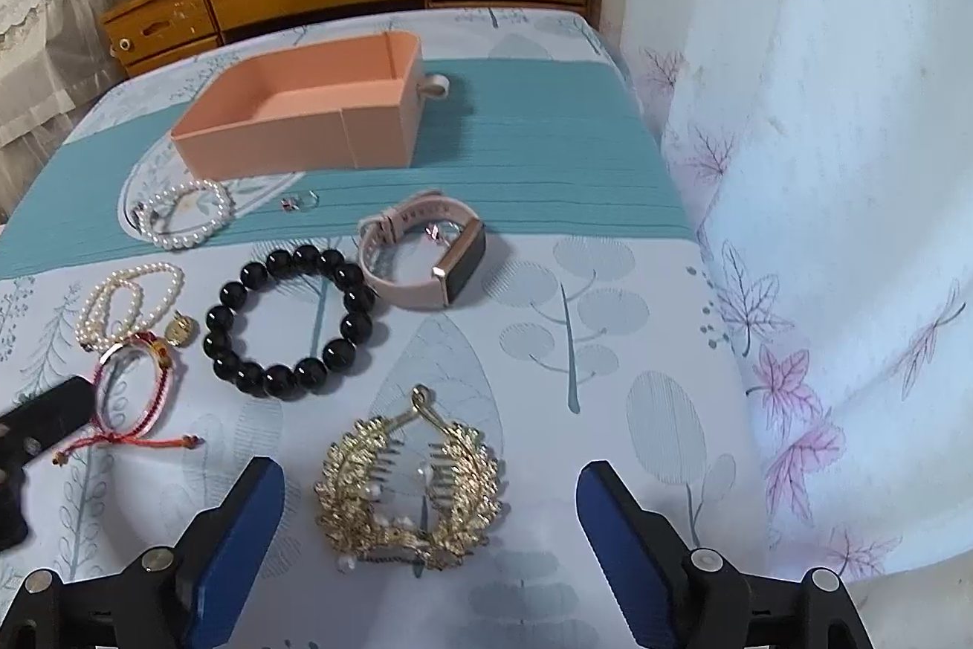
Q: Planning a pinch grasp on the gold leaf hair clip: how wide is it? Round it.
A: Maybe 3 inches.
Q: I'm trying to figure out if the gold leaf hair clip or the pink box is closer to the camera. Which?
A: The gold leaf hair clip is the nearer one.
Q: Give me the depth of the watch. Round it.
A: 9 inches from the camera.
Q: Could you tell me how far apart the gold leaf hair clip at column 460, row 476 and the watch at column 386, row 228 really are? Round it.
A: Around 5 inches.
